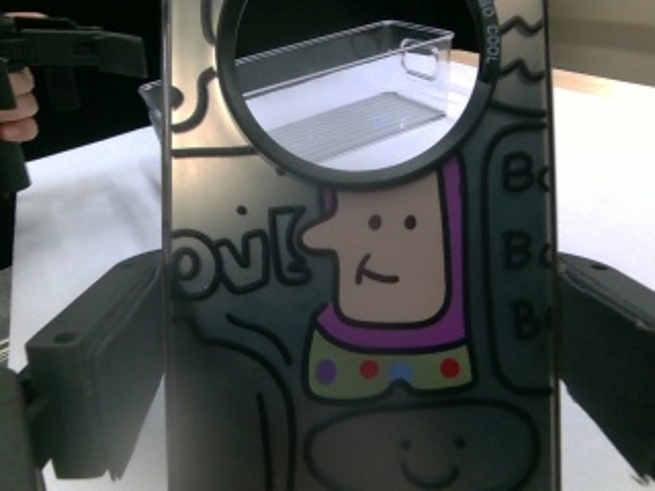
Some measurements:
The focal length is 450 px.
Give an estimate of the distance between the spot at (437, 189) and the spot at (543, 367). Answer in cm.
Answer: 3.5 centimetres.
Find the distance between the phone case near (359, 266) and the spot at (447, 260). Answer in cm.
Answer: 1.5 centimetres.
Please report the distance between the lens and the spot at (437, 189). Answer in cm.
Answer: 7.7 centimetres.
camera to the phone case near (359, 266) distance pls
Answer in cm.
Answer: 7.6 centimetres.
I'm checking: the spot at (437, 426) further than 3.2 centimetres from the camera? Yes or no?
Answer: Yes.
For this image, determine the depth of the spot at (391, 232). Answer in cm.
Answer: 7.6 centimetres.
